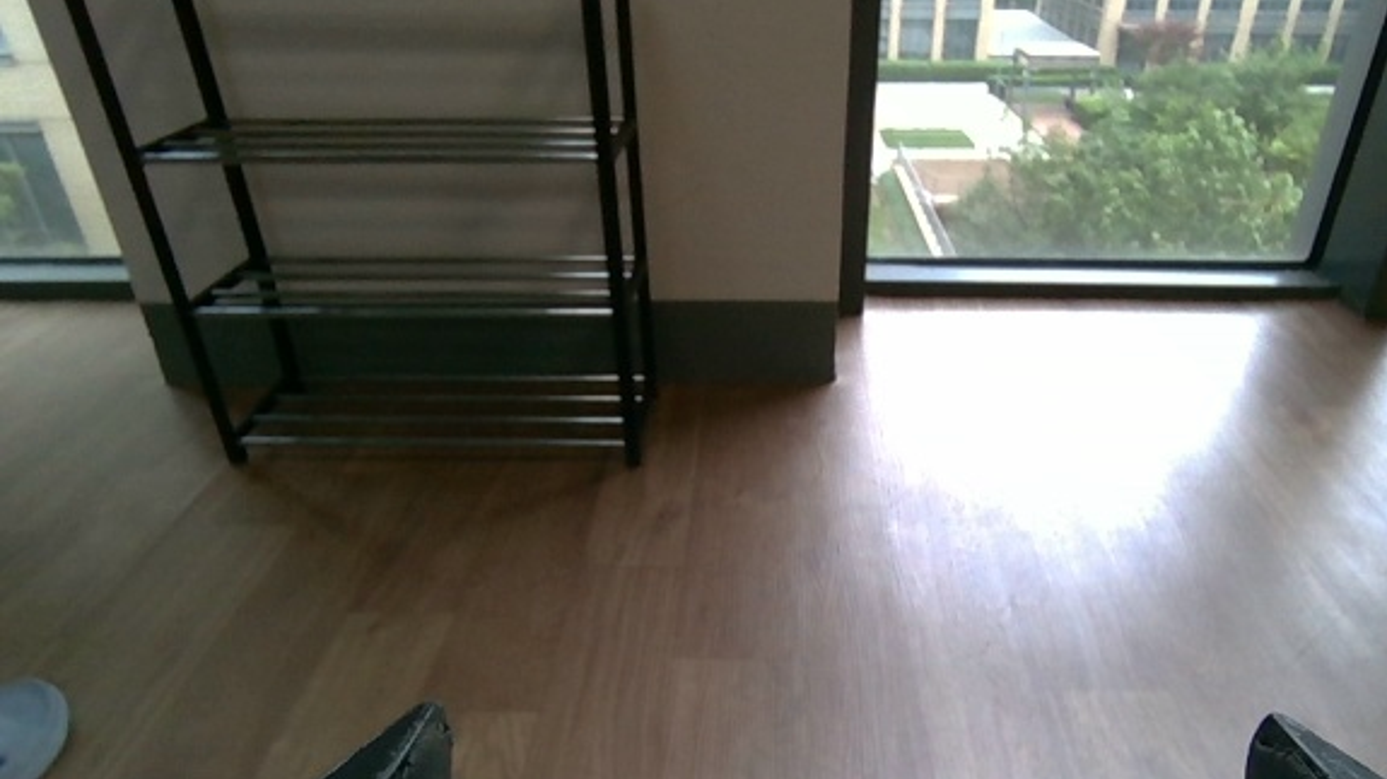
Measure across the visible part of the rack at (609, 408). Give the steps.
Physical span ~ 55.1 cm
Edge pixels: (136, 198), (640, 198)
Span in the image = 640 - 136 = 504 px
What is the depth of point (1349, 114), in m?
1.550
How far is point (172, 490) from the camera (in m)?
1.070
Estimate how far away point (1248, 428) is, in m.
1.249
